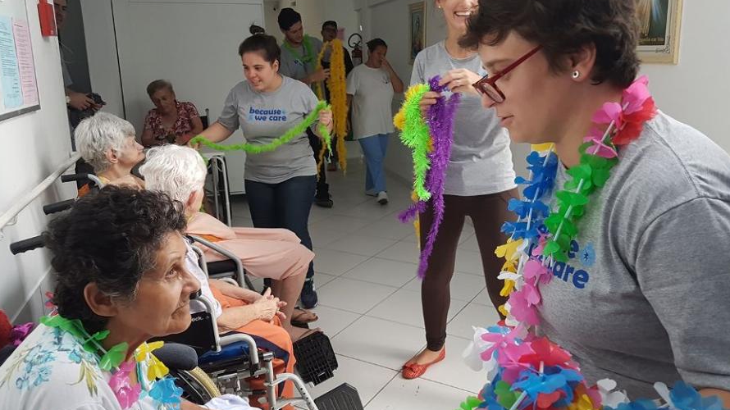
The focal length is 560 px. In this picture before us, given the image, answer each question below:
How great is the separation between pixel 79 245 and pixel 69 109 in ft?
10.4

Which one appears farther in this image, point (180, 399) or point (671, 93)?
point (671, 93)

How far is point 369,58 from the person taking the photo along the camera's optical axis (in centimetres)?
672

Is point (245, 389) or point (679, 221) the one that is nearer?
point (679, 221)

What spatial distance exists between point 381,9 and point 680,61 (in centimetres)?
540

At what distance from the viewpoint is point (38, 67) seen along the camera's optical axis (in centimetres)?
265

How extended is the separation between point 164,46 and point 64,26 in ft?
4.62

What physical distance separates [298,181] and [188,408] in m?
2.02

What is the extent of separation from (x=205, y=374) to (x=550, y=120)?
4.75 feet

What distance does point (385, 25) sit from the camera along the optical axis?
7756 mm

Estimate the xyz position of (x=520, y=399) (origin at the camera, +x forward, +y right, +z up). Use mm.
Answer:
(1057, 296, -370)

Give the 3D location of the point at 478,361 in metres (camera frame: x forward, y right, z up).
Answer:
(1.37, 0.28, -0.38)

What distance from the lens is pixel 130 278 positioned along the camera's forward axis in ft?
4.05

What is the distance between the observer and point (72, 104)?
3793 mm

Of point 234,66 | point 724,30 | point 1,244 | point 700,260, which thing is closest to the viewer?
point 700,260

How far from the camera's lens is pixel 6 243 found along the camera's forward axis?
1971 millimetres

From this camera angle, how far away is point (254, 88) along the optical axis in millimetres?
3458

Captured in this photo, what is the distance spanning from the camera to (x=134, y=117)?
5893mm

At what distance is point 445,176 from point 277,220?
1474mm

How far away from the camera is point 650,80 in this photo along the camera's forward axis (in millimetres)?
3299

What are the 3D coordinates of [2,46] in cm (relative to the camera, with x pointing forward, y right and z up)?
(210, -134, 59)

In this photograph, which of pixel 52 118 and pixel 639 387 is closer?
pixel 639 387

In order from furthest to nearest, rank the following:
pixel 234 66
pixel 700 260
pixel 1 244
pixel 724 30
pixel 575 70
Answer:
pixel 234 66 → pixel 724 30 → pixel 1 244 → pixel 575 70 → pixel 700 260
